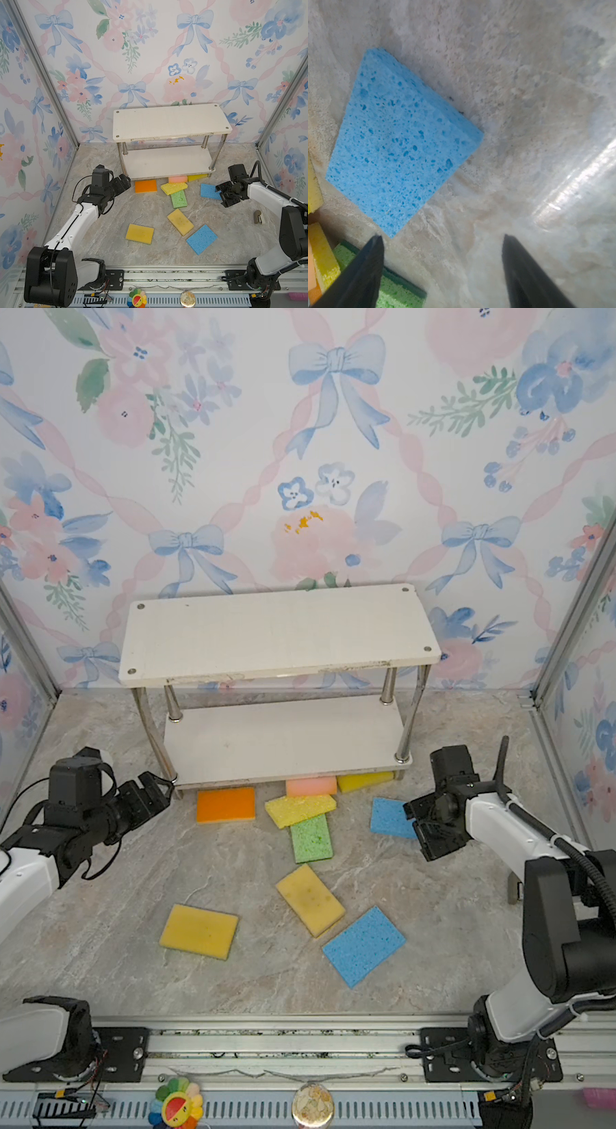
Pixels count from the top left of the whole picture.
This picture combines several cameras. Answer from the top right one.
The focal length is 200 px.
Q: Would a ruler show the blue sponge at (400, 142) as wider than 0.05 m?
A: Yep
